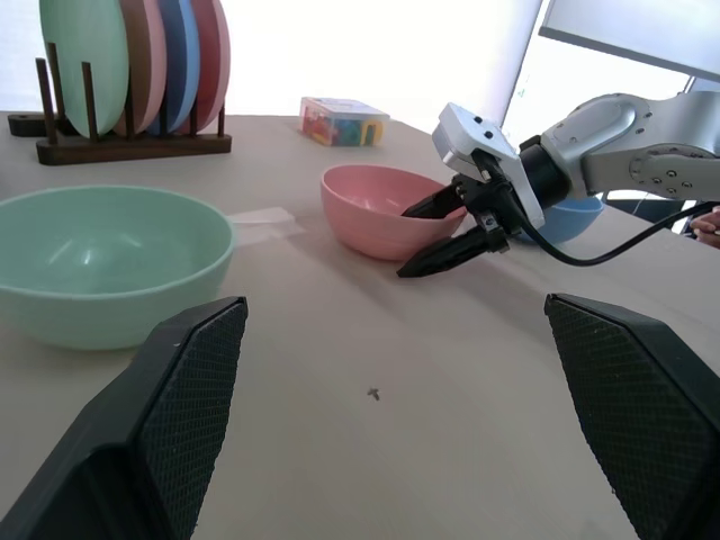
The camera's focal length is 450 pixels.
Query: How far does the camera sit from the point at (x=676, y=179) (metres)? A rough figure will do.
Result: 0.30
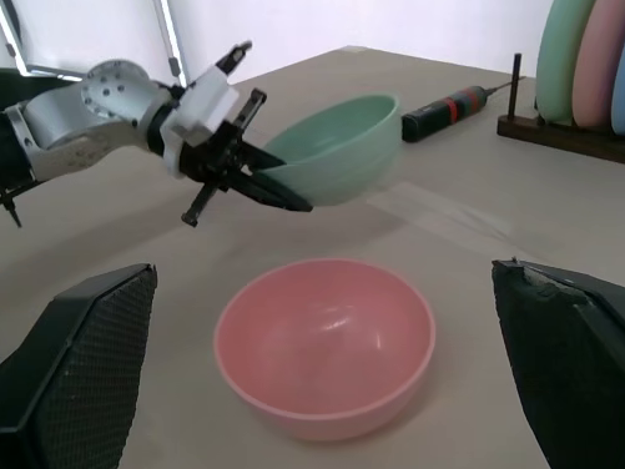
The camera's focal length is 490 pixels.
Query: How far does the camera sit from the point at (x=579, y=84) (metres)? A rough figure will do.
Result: 0.50
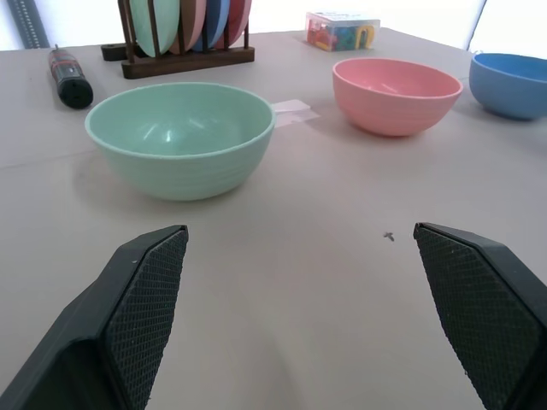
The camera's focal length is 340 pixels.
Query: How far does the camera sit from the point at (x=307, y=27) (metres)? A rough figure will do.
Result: 0.69
